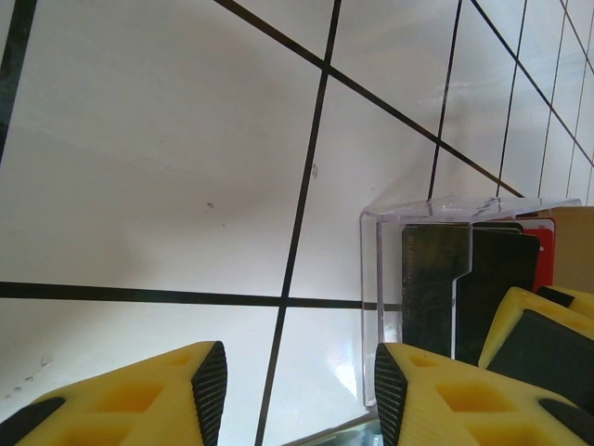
### I want to know how far point (39,416) is from the camera. Report lengths in m. A rough figure will do.
0.06

### Estimate the extra distance from the camera to point (372,159) compared with point (249,42). Report lengths in m. A rough figure will do.
0.05

### Determine the additional camera distance of point (353,333) over point (255,243). Report lengths in m. A rough figure will do.
0.04

### Please tell me the depth of point (477,194) as seen from the camera. Report lengths in m. A rough figure will do.
0.26

### What's the camera depth reading for point (72,310), in m? A rough figure will do.
0.10

### Can you measure point (249,42) to point (39,416), in m? A rough figure will do.
0.12

